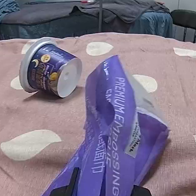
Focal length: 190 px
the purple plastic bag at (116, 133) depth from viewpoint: 95 mm
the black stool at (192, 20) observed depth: 1120 mm
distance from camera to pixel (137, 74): 331 mm
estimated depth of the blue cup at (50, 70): 254 mm
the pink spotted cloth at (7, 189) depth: 153 mm
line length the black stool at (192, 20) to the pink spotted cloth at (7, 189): 1361 mm
